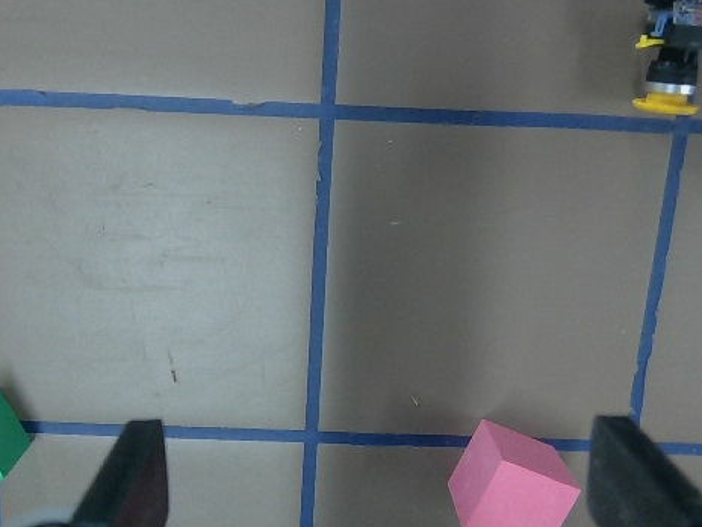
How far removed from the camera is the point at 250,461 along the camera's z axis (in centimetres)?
53.2

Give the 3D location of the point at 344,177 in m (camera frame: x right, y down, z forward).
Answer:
(-0.005, -0.058, 0.484)

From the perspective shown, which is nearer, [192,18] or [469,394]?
[192,18]

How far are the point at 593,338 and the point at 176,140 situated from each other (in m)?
0.327

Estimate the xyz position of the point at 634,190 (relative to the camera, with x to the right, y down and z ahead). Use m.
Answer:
(0.195, -0.051, 0.494)

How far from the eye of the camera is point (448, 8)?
18.10 inches

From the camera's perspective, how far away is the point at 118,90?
1.518ft

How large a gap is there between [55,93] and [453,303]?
0.307 meters

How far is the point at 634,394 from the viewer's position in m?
0.532

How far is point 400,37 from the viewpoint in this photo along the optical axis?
0.463 m

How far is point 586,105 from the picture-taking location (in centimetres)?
47.9

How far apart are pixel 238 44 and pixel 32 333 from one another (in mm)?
251

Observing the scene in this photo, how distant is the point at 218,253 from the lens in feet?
1.616

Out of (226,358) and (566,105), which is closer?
(566,105)

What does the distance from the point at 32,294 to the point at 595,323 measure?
1.321 feet

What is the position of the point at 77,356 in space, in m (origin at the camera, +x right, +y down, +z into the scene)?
(-0.198, 0.068, 0.507)

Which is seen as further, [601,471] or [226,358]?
[226,358]

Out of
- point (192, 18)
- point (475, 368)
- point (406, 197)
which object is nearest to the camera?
point (192, 18)

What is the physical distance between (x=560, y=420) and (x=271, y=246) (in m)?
0.251

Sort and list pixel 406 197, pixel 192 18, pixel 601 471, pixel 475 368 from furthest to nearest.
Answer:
1. pixel 475 368
2. pixel 406 197
3. pixel 192 18
4. pixel 601 471

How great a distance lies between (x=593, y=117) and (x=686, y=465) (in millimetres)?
277

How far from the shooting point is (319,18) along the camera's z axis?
458mm

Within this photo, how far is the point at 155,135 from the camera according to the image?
0.471 metres
